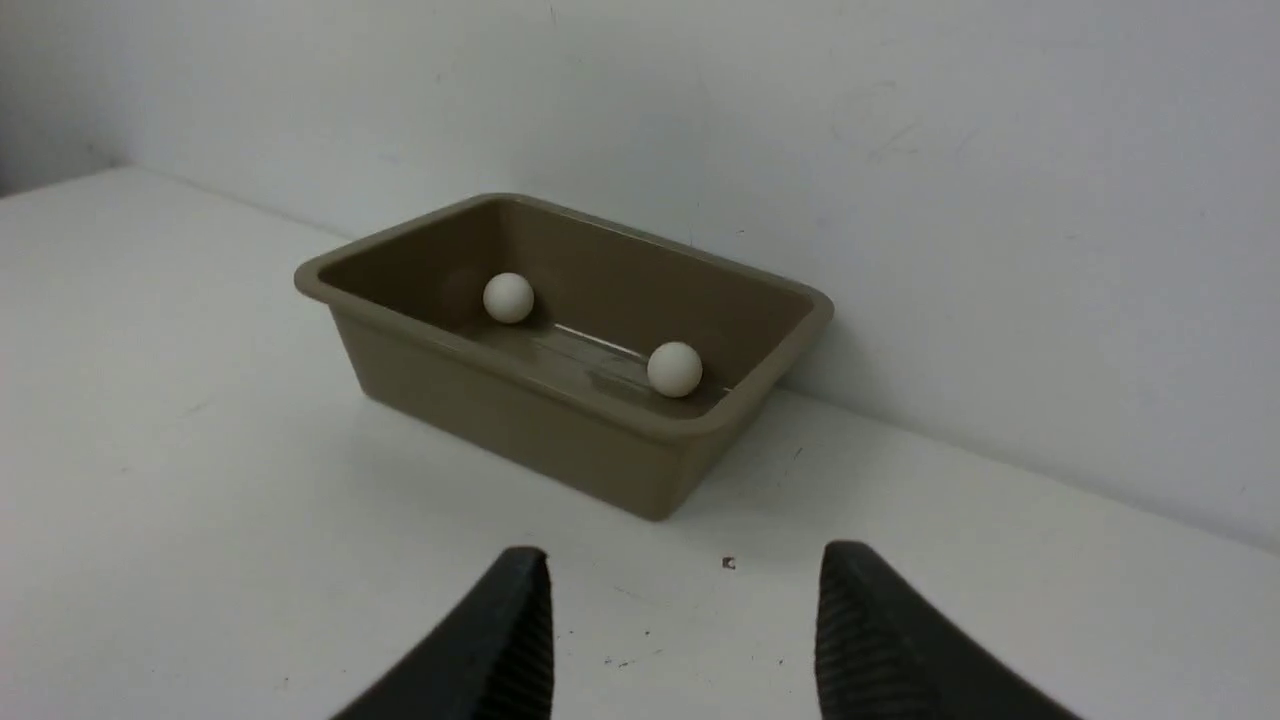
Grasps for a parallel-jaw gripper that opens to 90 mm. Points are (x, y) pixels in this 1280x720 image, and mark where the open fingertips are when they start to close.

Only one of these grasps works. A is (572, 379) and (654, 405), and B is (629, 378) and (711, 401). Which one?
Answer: B

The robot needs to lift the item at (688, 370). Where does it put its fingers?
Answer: [[620, 373], [724, 402]]

